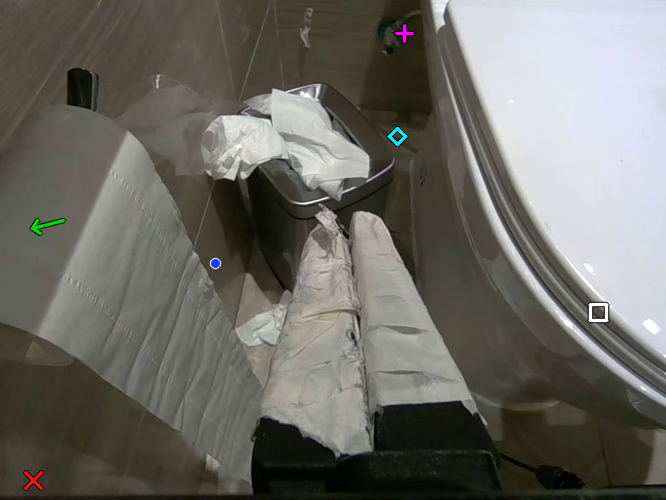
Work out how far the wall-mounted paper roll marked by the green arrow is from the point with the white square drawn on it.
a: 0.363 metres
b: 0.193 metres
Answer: a
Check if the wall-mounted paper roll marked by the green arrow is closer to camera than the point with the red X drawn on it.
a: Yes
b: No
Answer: a
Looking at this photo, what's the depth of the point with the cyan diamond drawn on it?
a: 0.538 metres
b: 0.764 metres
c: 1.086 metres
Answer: c
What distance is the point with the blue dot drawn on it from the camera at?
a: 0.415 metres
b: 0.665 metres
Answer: b
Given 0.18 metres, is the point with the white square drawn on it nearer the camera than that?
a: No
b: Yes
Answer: a
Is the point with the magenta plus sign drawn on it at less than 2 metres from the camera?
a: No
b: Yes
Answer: b
